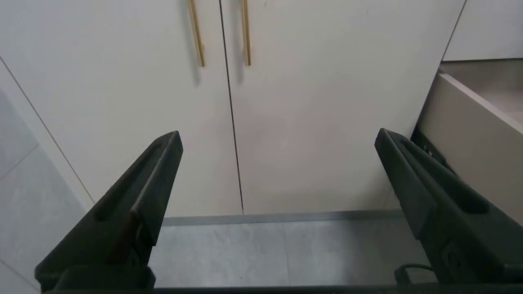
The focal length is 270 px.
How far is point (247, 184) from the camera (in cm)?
67.2
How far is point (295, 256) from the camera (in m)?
0.756
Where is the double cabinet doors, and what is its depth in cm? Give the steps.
Position in the image: (310, 122)
Opposite edges: (34, 108), (420, 108)
Size in pixels = 420 - 34 = 386 px
Actual size: about 77.9 cm
Distance = focal length * actual size / size in pixels = 270 * 77.9 / 386 = 54.5 cm
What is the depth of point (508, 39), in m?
0.477
